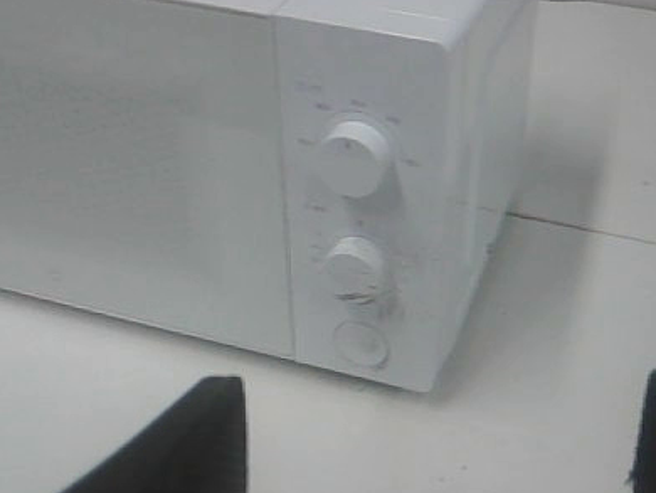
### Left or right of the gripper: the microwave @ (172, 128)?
left

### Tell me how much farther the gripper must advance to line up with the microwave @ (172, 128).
37 centimeters

